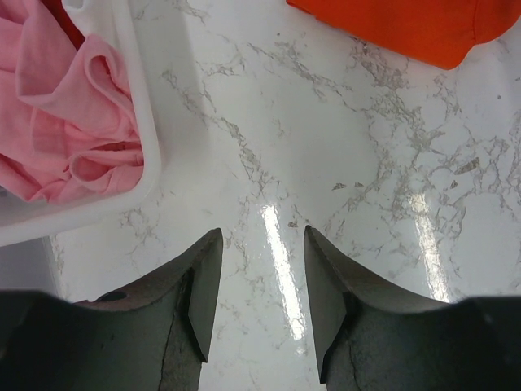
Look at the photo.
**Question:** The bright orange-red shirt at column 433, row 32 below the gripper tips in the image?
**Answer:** no

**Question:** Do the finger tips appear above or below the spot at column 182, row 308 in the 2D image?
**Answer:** above

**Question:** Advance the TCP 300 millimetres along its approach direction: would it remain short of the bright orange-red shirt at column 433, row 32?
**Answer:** no

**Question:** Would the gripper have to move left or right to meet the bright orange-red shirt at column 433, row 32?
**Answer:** right

